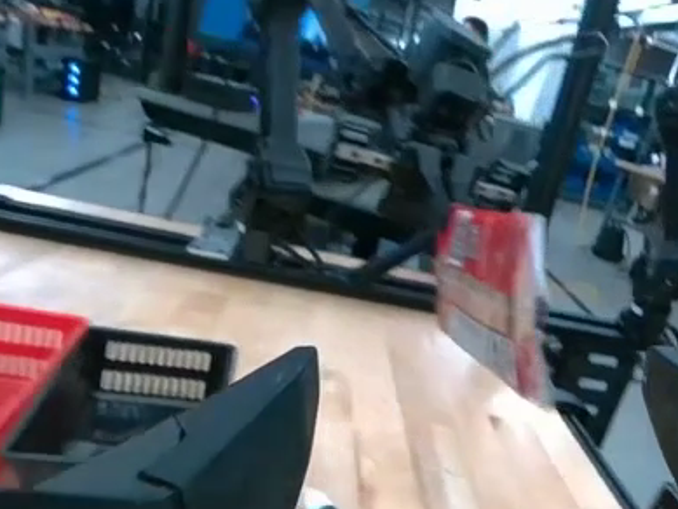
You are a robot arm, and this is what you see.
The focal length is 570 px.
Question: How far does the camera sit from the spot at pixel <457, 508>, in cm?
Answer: Close to 41.1 cm.

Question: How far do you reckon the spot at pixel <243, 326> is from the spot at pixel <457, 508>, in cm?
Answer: They're about 31.1 cm apart.

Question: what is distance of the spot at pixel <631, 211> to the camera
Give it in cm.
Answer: Approximately 383.5 cm.

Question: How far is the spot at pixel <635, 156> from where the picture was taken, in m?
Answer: Close to 3.888 m.

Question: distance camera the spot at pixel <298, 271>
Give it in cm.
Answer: It's about 77.4 cm away.

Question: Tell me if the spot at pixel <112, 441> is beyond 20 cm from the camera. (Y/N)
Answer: Y.

